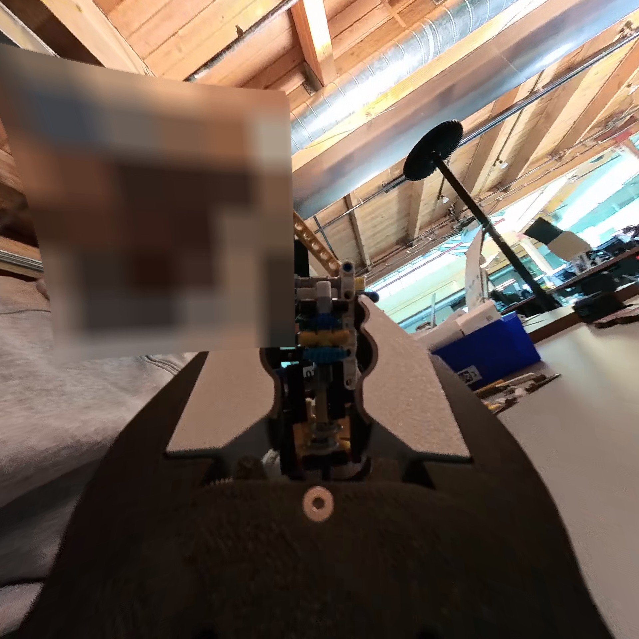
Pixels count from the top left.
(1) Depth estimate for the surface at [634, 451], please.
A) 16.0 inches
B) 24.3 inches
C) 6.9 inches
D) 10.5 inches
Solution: C
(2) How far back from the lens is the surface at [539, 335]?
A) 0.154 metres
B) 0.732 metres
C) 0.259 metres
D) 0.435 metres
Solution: B
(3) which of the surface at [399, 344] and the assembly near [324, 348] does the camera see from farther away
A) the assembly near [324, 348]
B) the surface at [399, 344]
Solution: A
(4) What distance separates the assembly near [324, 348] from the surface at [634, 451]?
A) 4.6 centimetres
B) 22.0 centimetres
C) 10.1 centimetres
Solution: B
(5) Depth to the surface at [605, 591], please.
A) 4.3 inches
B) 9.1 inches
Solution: A
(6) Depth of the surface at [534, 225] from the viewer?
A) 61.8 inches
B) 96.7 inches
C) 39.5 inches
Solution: B
